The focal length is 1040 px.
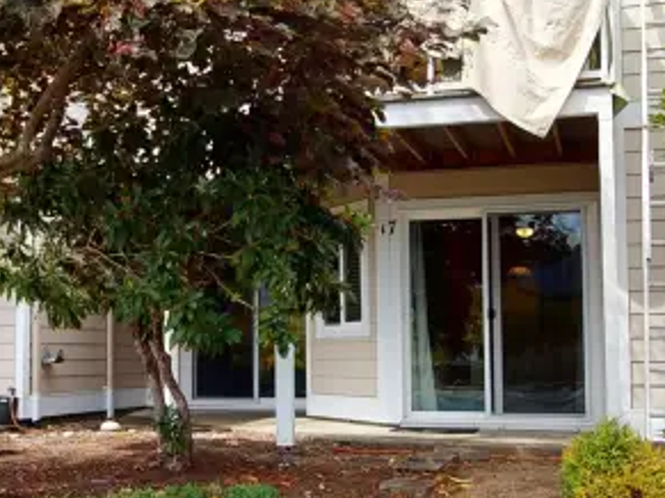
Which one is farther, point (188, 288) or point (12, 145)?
point (12, 145)

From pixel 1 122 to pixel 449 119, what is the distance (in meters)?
3.79

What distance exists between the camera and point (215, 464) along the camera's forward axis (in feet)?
26.8

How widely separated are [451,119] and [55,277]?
3815 mm

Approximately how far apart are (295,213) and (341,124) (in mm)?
664

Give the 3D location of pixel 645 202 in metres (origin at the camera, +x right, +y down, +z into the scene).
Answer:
(2.50, -0.37, 8.60)

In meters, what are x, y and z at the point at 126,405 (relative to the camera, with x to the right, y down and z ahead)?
(-2.62, 1.99, 13.03)

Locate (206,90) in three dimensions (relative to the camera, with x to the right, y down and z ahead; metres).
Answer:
(-0.75, -0.94, 6.13)

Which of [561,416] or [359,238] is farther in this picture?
[561,416]

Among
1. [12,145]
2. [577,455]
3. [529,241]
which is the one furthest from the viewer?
[529,241]

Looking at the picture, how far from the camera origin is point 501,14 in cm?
883

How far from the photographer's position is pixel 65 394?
38.9 feet

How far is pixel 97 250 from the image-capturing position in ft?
23.1

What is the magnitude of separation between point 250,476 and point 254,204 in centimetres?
244

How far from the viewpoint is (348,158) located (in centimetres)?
665

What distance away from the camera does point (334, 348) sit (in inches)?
447

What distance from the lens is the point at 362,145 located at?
6.74 meters

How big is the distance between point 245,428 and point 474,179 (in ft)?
11.6

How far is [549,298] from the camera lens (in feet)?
35.3

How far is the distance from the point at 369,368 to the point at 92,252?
460cm

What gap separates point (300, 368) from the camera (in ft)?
42.7

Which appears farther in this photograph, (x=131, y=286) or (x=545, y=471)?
(x=545, y=471)

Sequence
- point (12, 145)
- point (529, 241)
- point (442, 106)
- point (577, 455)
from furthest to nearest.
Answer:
point (529, 241) > point (442, 106) > point (12, 145) > point (577, 455)
